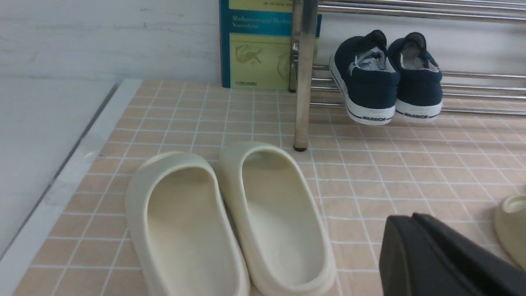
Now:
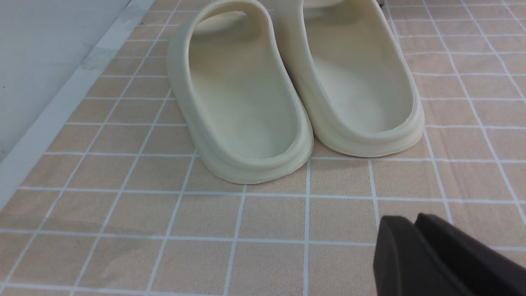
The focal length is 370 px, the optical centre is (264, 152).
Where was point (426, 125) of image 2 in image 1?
[338, 269]
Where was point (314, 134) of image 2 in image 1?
[251, 280]
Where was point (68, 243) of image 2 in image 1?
out of view
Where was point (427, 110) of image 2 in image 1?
[339, 254]
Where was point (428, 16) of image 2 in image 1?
[341, 160]
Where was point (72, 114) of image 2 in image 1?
[35, 256]
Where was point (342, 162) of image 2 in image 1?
out of view
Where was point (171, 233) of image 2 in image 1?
out of view
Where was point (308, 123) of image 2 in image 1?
[246, 273]
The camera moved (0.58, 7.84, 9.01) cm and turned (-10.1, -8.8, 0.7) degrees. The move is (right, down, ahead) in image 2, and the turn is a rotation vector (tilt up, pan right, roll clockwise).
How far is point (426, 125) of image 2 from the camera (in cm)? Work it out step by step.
In image 1: (338, 269)
Lens distortion: small
Corrected for the turn = (338, 269) rotated by (10.1, 8.8, -0.7) degrees = (396, 202)
Disparity in y = 202 - 125 = 77 px
Pixels from centre = 202 - 152 = 50 px
Depth = (focal length * move down - pixels from centre * move ahead) / disparity = (370 * 7.84 - 50 * 9.01) / 77 = (2900.8 - 450.5) / 77 = 2450.3 / 77 = 31.8 cm
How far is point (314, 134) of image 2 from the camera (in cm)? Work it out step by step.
In image 1: (251, 280)
Lens distortion: small
Corrected for the turn = (251, 280) rotated by (10.1, 8.8, -0.7) degrees = (309, 211)
Disparity in y = 211 - 134 = 77 px
Pixels from centre = 211 - 152 = 59 px
Depth = (focal length * move down - pixels from centre * move ahead) / disparity = (370 * 7.84 - 59 * 9.01) / 77 = (2900.8 - 531.59) / 77 = 2369.21 / 77 = 30.8 cm
